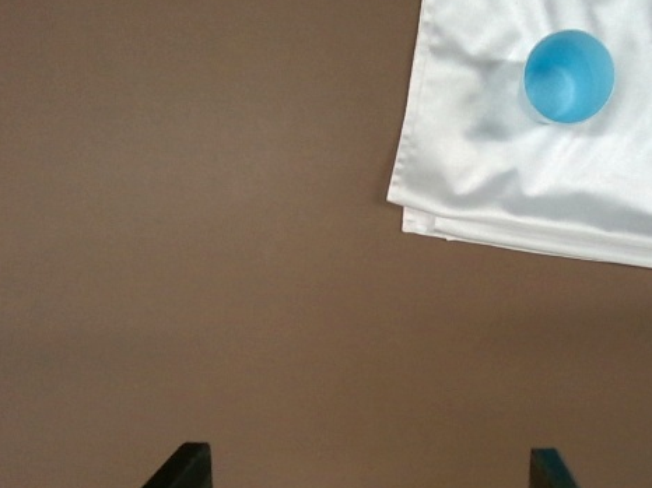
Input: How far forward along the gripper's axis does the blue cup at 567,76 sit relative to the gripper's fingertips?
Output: 35.4 centimeters forward.
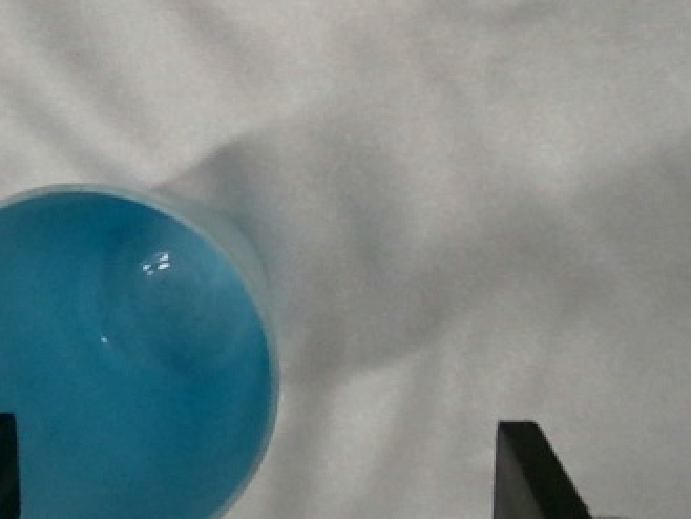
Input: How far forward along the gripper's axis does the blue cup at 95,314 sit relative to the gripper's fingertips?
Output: 7.5 centimeters forward.
